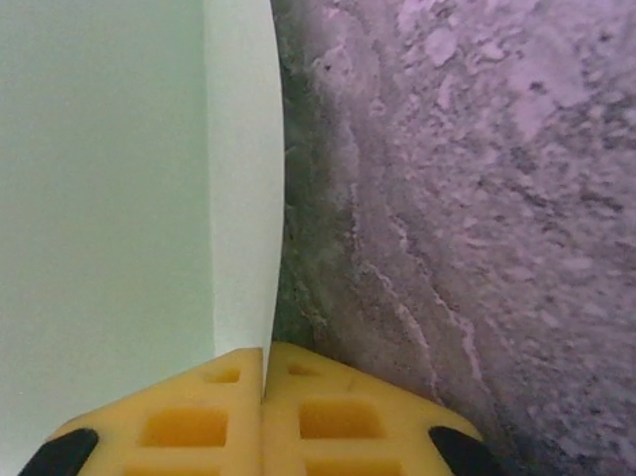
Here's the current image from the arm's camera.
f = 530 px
Operator: Does the wing at x=54, y=158 lie left or right of the jaws? Use a full sentence.
Robot: Aligning the TCP with the wing at x=54, y=158 requires a shift to the left.
Operator: From what the wrist cam shows, up or down to be dead-on the wing at x=54, y=158? Use a full sentence.
Robot: To point right at the wing at x=54, y=158, the image-frame shift for the gripper is up.
